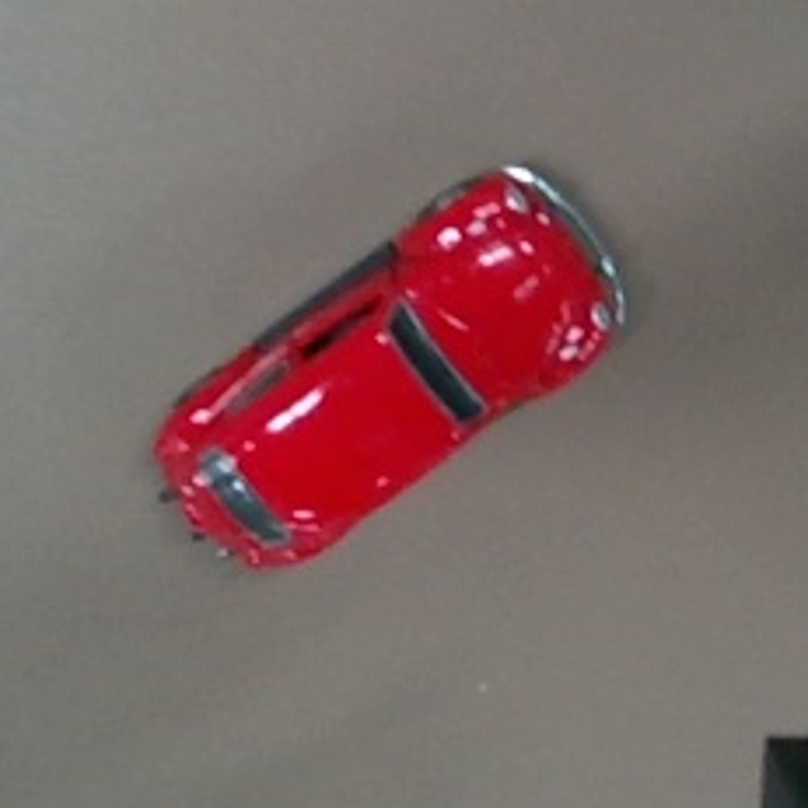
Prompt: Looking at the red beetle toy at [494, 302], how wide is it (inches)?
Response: 1.8 in.

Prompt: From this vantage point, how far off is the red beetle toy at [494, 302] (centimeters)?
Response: 28.2 cm.

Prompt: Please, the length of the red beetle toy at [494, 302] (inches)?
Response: 4.3 in.

